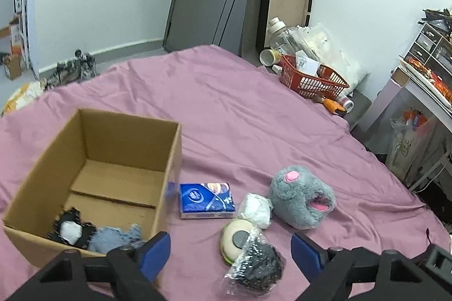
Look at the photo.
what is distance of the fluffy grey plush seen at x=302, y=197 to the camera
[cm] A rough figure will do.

roughly 30 cm

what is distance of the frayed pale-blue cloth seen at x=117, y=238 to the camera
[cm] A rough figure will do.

roughly 24 cm

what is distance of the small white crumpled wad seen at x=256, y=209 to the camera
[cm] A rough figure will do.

roughly 31 cm

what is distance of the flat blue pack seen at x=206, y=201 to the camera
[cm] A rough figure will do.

roughly 31 cm

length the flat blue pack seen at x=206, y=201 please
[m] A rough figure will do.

roughly 0.07 m

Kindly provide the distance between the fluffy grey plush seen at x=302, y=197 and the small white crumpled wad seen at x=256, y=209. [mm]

roughly 59 mm

